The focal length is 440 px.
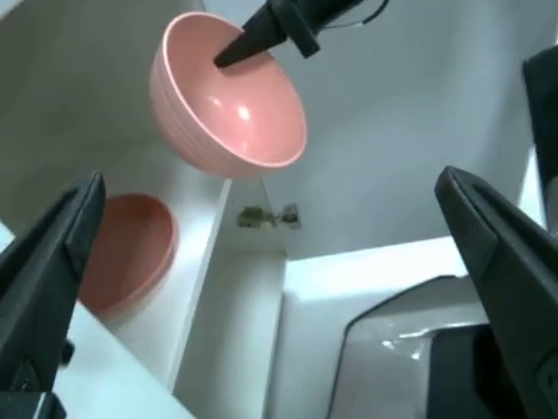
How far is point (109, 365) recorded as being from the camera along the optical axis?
0.894 ft

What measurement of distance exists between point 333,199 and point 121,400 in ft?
1.57

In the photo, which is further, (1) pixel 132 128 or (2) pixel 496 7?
(1) pixel 132 128

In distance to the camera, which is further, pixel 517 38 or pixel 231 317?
pixel 231 317

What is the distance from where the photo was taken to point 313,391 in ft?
2.54

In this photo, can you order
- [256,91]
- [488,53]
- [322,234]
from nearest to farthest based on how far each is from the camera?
[256,91] → [488,53] → [322,234]

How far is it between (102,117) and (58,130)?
0.09 meters

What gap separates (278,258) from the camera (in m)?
0.79

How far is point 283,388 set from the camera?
786mm

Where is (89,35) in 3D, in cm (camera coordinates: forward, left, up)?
(53.8, 23.5, 21.6)

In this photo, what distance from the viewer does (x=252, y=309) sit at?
77.1cm

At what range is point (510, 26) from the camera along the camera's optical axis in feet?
1.71

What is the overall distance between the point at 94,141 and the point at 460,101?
514 mm

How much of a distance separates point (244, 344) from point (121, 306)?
318 mm

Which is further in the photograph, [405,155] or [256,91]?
[405,155]

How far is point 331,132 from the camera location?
2.019 feet

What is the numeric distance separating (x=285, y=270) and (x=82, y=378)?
22.74 inches

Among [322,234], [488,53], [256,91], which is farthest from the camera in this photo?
[322,234]

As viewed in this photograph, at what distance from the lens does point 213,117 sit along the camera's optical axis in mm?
431

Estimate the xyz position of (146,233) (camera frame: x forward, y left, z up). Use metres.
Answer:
(0.517, 0.156, -0.029)

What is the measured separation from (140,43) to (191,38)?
0.18m

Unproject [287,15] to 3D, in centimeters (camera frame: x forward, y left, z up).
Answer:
(37.3, -0.7, 16.1)

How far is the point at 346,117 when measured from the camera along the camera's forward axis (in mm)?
598
